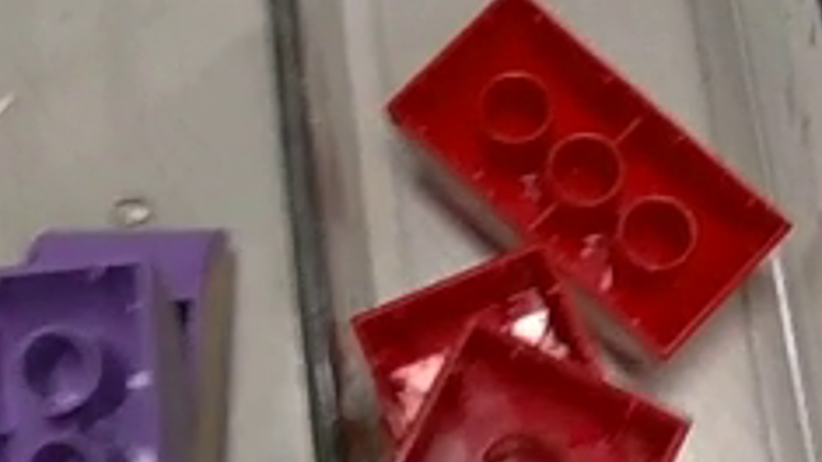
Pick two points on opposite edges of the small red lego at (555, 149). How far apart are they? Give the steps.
Physical size ≈ 6.4 cm
Edge pixels: (441, 53), (727, 295)
Size in the image = sqrt((727 - 441)^2 + (295 - 53)^2) = 375 px
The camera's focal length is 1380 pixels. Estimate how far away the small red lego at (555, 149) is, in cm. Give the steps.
Distance = focal length * physical size / size in the image = 1380 * 6.4 / 375 = 23.6 cm
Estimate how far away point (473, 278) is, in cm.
20.1
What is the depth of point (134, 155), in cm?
25.9
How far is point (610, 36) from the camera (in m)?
0.258
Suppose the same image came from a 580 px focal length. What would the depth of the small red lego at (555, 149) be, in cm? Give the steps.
Distance = focal length * physical size / size in the image = 580 * 6.4 / 375 = 9.9 cm
